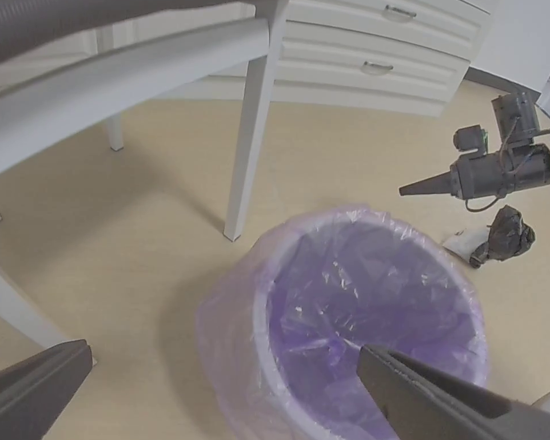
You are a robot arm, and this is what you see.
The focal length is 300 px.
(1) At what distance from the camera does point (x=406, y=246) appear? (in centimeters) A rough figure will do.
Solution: 32 centimeters.
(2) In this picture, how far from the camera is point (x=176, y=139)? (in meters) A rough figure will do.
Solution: 0.70 meters.
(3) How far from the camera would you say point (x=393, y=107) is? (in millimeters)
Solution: 1031 millimeters.
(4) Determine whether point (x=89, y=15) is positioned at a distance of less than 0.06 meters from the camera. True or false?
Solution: False.
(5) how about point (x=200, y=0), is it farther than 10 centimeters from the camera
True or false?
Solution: True.
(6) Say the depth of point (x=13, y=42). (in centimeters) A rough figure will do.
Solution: 8 centimeters.
